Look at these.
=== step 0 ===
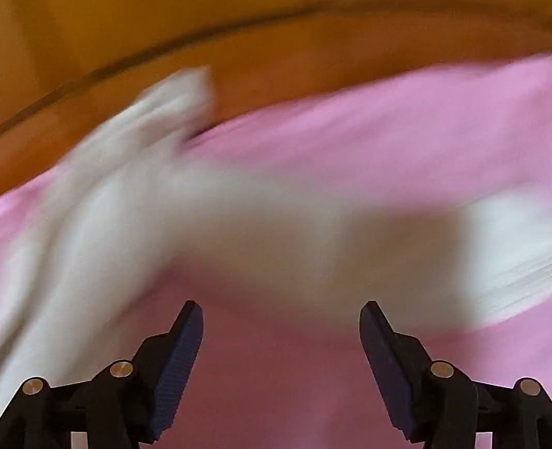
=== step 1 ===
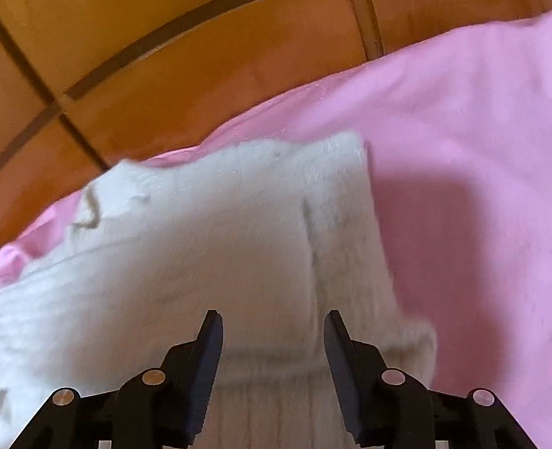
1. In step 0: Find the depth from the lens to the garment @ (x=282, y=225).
about 26.3 cm
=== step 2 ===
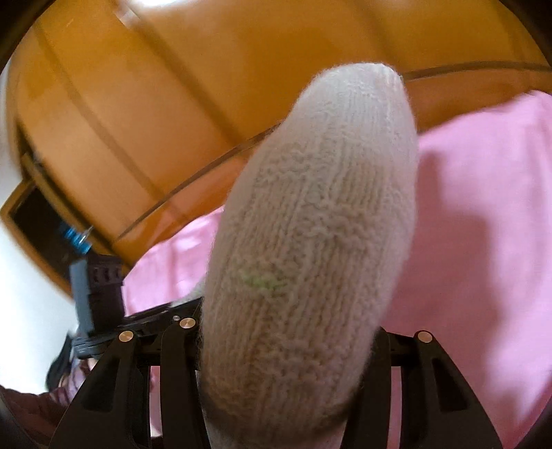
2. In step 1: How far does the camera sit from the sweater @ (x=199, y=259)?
about 19.7 cm
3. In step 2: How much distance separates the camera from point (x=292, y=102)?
about 38.4 cm
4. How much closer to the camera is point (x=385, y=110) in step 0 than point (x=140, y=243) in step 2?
67.3 cm
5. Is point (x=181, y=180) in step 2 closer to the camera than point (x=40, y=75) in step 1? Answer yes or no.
no
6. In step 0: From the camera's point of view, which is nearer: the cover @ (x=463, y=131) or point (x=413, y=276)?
point (x=413, y=276)
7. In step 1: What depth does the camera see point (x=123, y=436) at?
about 5.0 cm
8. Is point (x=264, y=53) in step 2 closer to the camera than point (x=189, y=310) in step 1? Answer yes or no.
no
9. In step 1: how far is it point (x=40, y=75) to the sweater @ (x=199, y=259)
about 31.8 cm
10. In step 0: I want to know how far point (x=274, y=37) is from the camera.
about 35.6 cm
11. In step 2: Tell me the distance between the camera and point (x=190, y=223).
about 71.5 cm
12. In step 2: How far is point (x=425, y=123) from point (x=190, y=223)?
about 76.0 cm
